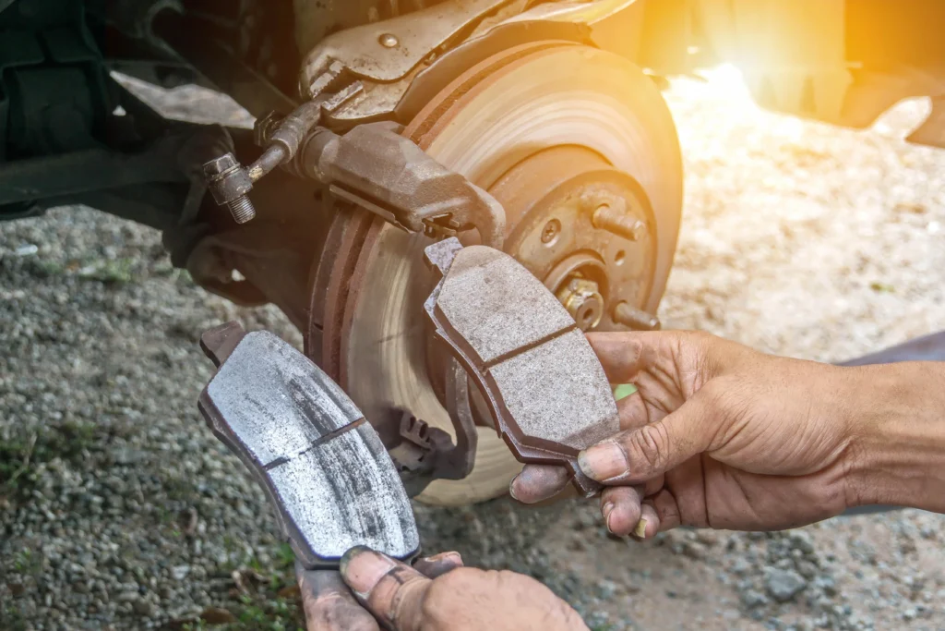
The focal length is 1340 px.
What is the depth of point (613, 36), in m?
0.821
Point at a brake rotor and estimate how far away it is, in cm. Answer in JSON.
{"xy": [536, 182], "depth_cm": 74.3}
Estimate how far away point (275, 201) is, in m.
0.849
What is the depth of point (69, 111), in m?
0.774
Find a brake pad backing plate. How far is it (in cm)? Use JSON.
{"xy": [521, 356], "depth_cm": 69.1}
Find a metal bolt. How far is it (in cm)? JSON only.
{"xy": [230, 187], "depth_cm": 66.1}
